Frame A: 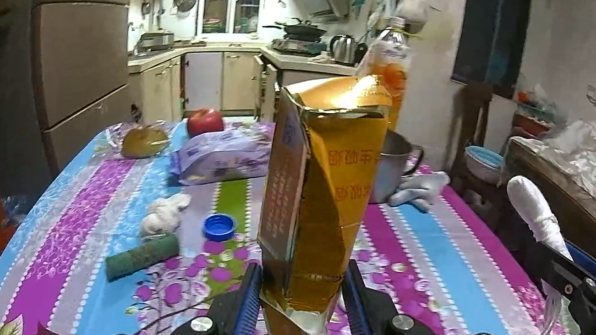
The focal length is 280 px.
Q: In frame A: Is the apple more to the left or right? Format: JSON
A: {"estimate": "left"}
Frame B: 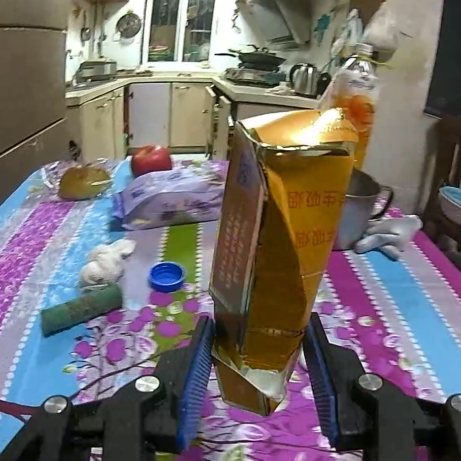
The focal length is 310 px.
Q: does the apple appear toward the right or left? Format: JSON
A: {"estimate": "left"}
